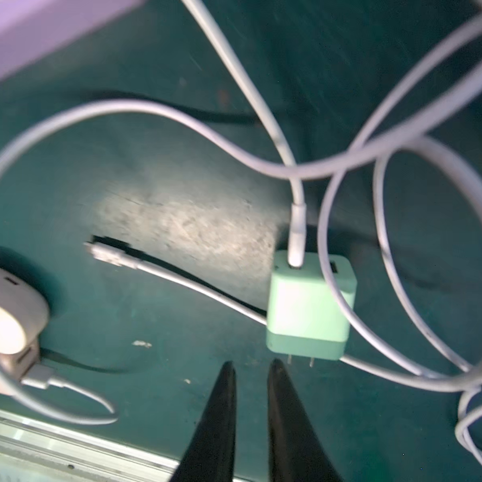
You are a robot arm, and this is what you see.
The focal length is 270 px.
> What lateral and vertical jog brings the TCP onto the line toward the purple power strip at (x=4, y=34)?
Adjust 9.7 cm left and 10.3 cm up.
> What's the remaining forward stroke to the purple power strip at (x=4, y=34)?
Around 6.2 cm to go.
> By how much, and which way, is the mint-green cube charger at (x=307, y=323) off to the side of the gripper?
Around 2.9 cm right.
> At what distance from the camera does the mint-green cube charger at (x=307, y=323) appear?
It's 13.4 cm away.
